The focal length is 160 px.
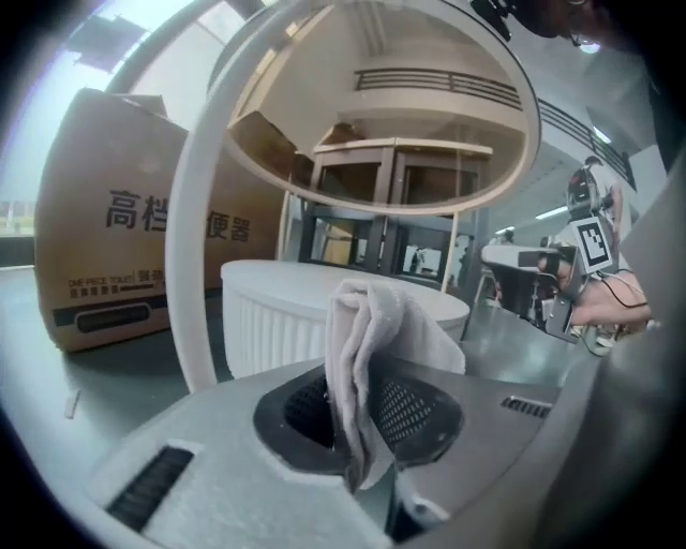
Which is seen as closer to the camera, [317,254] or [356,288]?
[356,288]

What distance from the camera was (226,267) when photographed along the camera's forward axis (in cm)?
19.7

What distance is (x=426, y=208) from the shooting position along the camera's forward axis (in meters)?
0.495

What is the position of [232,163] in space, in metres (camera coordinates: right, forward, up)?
(-0.336, 0.353, 0.324)

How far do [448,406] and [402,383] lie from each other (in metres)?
0.027

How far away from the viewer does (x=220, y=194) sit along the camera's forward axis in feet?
1.154

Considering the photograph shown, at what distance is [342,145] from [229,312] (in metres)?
0.832

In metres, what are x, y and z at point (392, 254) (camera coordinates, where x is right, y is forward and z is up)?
(0.176, 0.630, 0.084)

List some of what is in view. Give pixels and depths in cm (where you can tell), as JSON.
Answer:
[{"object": "cloth", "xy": [370, 343], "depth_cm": 8.1}, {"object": "cardboard box", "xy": [107, 247]}]

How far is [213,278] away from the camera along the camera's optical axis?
390 millimetres

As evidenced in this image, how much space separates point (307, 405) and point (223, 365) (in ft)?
1.009

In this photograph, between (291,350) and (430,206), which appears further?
(430,206)

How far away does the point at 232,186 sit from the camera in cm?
37.8

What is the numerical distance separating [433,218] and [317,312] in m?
0.620

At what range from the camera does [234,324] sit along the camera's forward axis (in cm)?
15.0

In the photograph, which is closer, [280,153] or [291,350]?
[291,350]

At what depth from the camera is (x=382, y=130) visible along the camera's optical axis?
0.564 metres

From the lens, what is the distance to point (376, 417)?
0.081 metres
